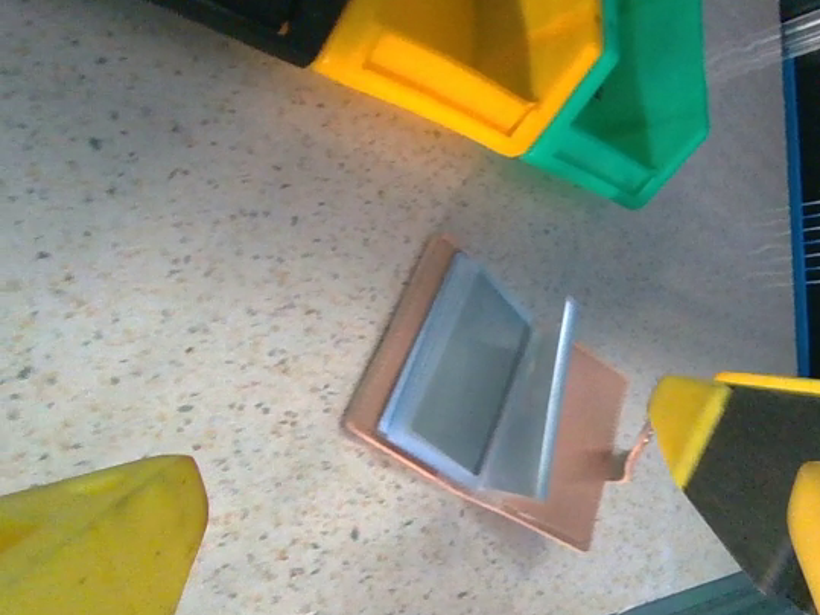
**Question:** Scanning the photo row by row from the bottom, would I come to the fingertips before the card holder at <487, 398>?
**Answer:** yes

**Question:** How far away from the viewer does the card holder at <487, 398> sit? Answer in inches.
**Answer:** 11.6 inches

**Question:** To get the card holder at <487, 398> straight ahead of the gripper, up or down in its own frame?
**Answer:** down

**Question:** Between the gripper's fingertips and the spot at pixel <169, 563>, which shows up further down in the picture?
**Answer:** the spot at pixel <169, 563>

